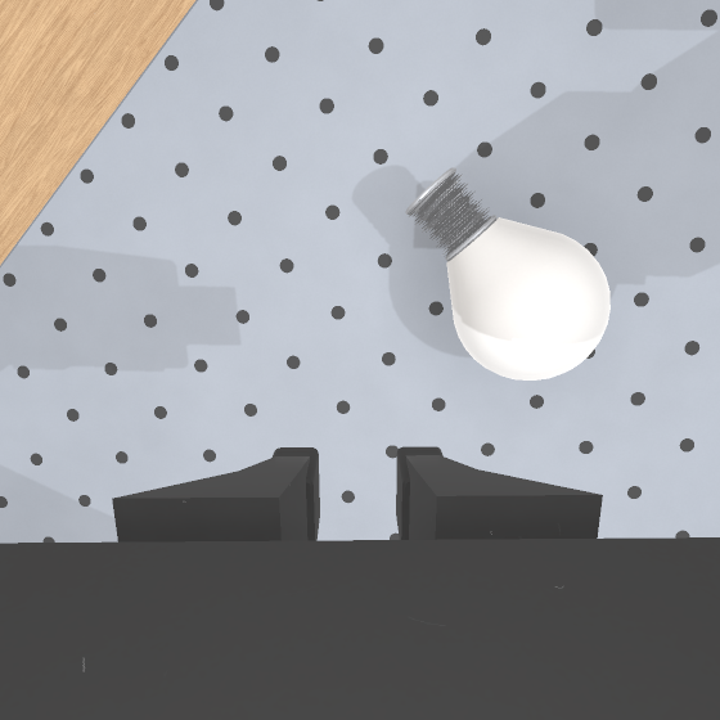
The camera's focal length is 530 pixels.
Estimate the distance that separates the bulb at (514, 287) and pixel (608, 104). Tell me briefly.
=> Looks like 105 mm.
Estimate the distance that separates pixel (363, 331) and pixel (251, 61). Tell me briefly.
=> Looks like 128 mm.
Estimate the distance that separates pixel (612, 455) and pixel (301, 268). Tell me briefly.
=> Looks like 169 mm.
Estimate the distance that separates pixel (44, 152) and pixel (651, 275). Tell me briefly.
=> Looks like 1246 mm.
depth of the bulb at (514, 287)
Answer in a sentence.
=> The bulb at (514, 287) sits about 184 mm away.
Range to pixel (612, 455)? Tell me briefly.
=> Roughly 247 mm from the viewpoint.
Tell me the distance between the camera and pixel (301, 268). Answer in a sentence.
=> That's 244 mm.
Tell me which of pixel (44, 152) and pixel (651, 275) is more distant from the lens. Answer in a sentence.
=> The farther one is pixel (44, 152).
